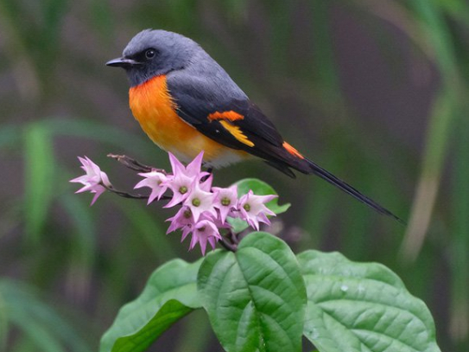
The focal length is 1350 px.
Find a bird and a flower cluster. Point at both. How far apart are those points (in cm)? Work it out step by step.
Bird: at (207, 109), depth ≈ 59.2 cm
Flower cluster: at (190, 199), depth ≈ 51.8 cm
Difference across the image ≈ 4.0 cm
Depth difference = 59.2 - 51.8 = 7.4 cm
Total distance = √(difference across the image² + depth difference²) = √(4.0² + 7.4²) = 8.4 cm
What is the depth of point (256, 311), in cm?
54.6
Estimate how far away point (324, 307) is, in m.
0.587
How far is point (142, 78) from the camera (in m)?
0.604
